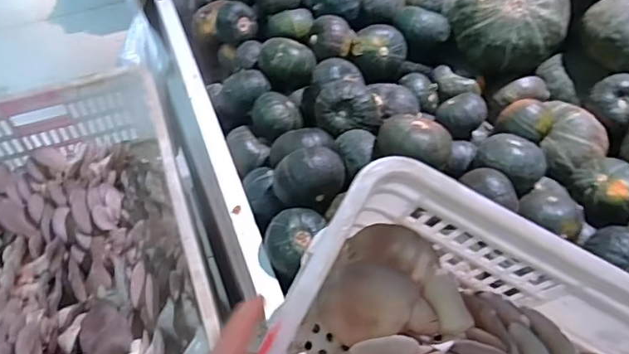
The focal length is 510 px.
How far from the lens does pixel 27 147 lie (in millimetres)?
889

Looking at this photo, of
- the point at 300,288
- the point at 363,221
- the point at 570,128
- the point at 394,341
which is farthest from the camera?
the point at 570,128

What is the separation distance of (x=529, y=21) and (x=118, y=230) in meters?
0.757

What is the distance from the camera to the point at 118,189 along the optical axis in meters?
0.855

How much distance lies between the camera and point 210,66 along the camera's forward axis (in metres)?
0.983

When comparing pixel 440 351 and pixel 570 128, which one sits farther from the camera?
pixel 570 128

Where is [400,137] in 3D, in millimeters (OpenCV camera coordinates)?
(108, -50, 657)

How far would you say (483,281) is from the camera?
54.6 centimetres

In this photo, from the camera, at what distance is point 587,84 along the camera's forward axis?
0.912 m

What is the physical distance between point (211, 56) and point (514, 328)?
727 mm

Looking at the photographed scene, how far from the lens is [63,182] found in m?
0.838

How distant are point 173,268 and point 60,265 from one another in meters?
0.170

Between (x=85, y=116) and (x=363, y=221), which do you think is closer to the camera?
(x=363, y=221)

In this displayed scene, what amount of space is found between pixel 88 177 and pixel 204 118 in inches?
9.11

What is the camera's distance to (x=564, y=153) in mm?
828

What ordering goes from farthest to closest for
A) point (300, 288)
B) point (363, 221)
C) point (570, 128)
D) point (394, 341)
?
1. point (570, 128)
2. point (363, 221)
3. point (394, 341)
4. point (300, 288)

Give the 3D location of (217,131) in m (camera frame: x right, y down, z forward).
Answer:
(-0.156, -0.073, 0.808)

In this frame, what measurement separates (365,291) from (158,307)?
348mm

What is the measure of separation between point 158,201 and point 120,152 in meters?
0.155

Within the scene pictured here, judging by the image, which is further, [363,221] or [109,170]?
[109,170]

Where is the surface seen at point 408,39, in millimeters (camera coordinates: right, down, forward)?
(167, -247, 935)

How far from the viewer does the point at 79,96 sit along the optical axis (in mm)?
858

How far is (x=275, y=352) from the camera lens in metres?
0.351
